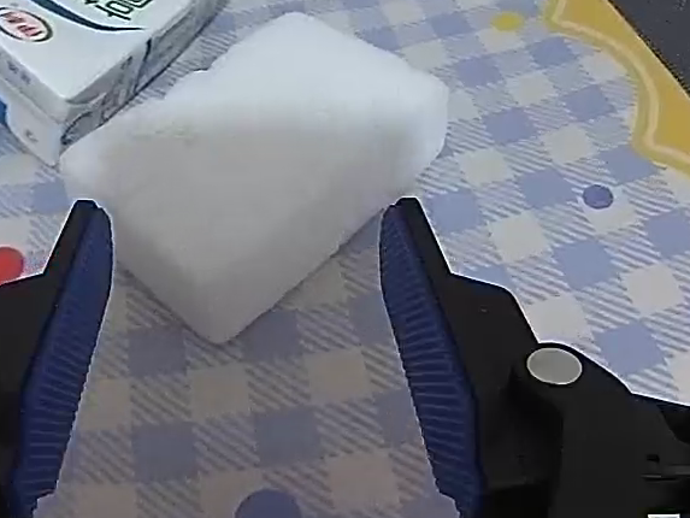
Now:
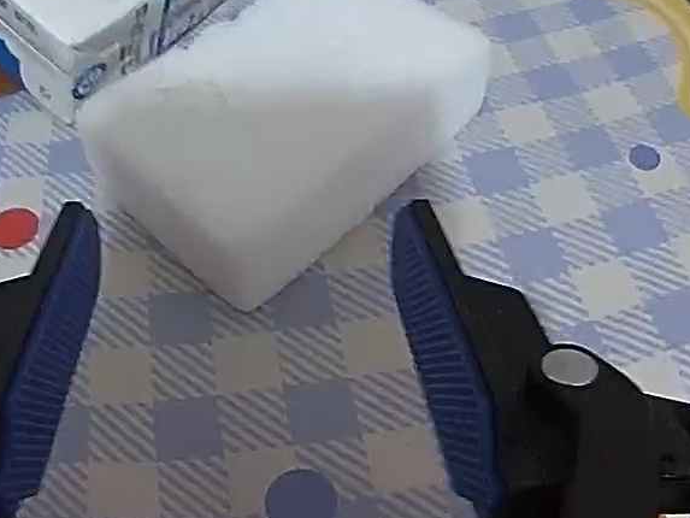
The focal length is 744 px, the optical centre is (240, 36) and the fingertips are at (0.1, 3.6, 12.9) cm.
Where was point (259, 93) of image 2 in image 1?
[233, 136]
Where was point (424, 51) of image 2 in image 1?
[388, 96]
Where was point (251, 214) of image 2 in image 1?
[225, 251]
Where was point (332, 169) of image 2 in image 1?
[301, 208]
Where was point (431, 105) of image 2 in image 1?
[395, 147]
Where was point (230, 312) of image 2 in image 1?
[203, 345]
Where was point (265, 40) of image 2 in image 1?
[238, 86]
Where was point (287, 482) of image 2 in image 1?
[255, 502]
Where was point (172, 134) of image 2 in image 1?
[151, 175]
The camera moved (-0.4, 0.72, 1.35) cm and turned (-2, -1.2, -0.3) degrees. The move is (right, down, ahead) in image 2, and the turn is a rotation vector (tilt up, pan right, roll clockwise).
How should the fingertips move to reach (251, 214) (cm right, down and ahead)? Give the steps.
In image 1: (225, 251)
Lens distortion: too large to triangulate
Depth ~ 17.3 cm
Right of the camera = (x - centre x) * depth / focal length = (251 - 240) * 17.3 / 744 = 0.3 cm
Down from the camera = (y - centre y) * depth / focal length = (214 - 36) * 17.3 / 744 = 4.1 cm
Offset = (right, down, depth) - fingertips = (0.3, 4.1, 17.3) - (0.1, 3.6, 12.9) = (0.2, 0.5, 4.4) cm
Would the fingertips close on that exact spot? no
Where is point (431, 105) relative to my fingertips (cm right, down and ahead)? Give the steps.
In image 1: (395, 147)
Lens distortion: too large to triangulate
Depth ~ 19.6 cm
Right of the camera ~ 5.2 cm
Down from the camera ~ 1.9 cm
Offset = (right, down, depth) - fingertips = (5.2, 1.9, 19.6) - (0.1, 3.6, 12.9) = (5.1, -1.7, 6.7) cm
Would the fingertips close on that exact spot? no
